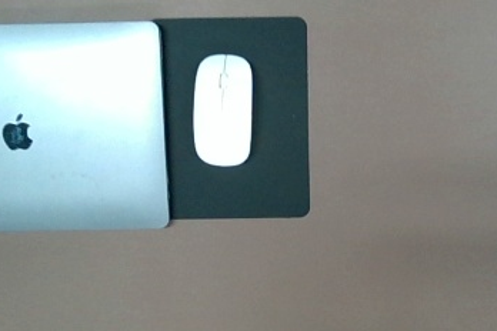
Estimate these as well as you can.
What is the length of the white mouse located at (224, 82) at its widest or tallest, whichever is longer? Tell me briefly.
It comes to about 0.113 meters.
Between the white mouse located at (224, 82) and the laptop located at (7, 127), what's the distance? Tell me briefly.
Around 0.227 meters.
Would you mind estimating how wide the white mouse located at (224, 82) is? Tell me briefly.
0.059 meters, roughly.
